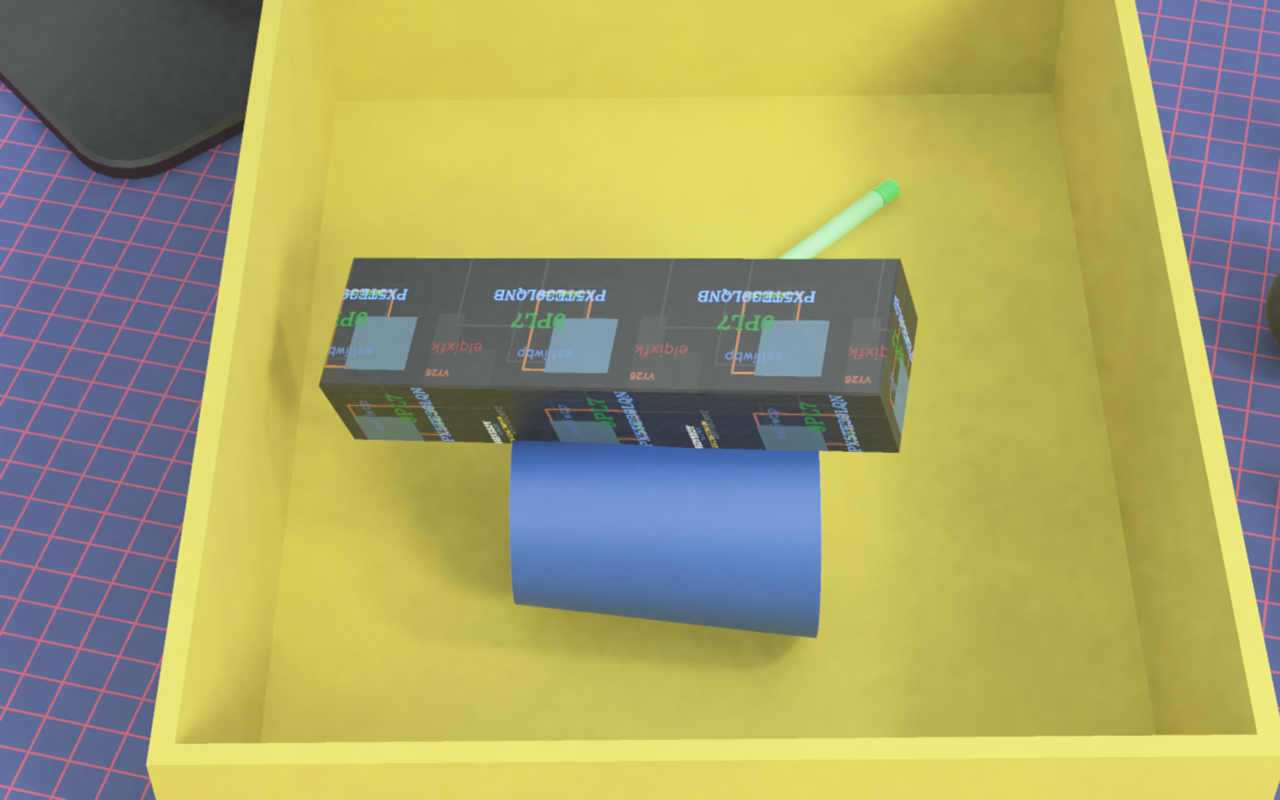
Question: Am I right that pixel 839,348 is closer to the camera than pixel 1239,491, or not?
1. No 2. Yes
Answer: 2

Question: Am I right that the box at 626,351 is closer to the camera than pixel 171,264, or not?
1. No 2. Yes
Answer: 2

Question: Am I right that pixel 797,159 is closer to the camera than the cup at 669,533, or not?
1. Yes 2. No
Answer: 2

